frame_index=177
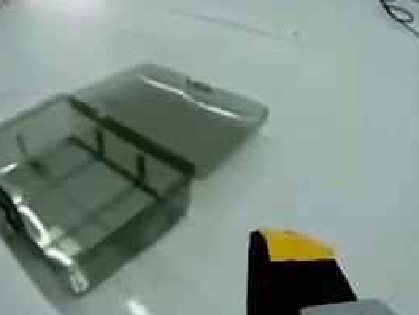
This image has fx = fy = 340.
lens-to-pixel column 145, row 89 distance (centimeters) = 34.9
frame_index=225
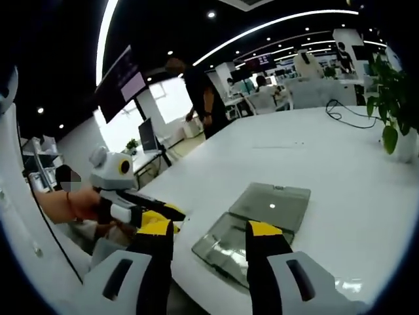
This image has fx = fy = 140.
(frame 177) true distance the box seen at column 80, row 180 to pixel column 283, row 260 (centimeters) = 21.4
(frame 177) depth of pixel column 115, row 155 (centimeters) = 28.8
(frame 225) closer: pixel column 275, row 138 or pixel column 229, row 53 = pixel column 275, row 138
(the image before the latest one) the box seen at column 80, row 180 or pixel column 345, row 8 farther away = pixel column 345, row 8
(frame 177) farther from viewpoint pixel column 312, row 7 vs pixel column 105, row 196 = pixel column 312, row 7
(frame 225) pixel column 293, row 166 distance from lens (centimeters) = 38.3
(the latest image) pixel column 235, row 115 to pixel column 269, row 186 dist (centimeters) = 364.8
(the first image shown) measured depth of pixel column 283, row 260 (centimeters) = 11.1
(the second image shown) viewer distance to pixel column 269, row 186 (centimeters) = 31.9
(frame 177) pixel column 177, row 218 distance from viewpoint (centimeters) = 25.4
